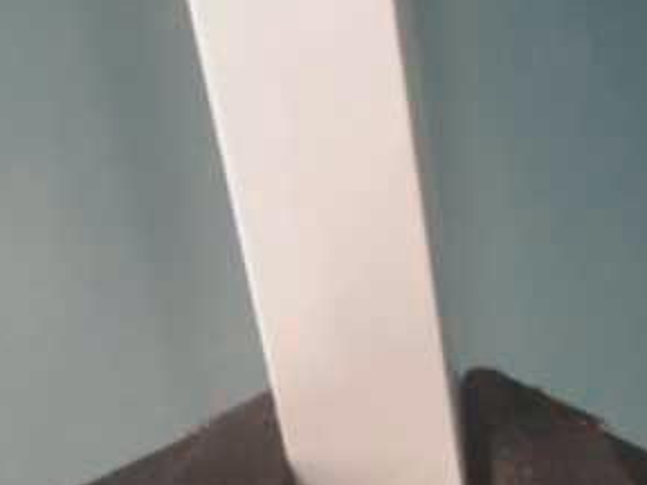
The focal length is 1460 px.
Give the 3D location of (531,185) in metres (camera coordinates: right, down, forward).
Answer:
(0.059, -0.016, 0.415)

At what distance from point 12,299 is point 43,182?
0.042m

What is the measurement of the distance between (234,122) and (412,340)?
23 mm

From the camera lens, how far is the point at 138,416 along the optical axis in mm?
464

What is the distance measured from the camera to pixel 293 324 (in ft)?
0.401

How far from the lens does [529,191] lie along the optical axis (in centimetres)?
41.5

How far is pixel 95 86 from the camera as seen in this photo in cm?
41.4

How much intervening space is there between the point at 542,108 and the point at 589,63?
18mm

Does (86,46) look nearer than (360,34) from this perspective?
No

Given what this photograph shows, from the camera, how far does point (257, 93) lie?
11.7 cm

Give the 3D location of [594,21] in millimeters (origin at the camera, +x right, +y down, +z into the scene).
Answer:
(72, -59, 391)

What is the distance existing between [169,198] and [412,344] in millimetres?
311

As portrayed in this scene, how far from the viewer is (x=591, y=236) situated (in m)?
0.420

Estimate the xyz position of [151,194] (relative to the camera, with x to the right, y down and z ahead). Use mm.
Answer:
(-50, -14, 427)

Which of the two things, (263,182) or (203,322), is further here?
(203,322)

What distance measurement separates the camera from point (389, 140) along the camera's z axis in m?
0.117

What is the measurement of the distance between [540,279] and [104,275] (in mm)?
130

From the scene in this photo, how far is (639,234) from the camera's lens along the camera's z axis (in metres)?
0.418

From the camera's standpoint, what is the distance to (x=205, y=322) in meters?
0.445

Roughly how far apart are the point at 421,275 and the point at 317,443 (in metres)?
0.018

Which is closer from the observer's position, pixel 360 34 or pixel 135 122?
pixel 360 34
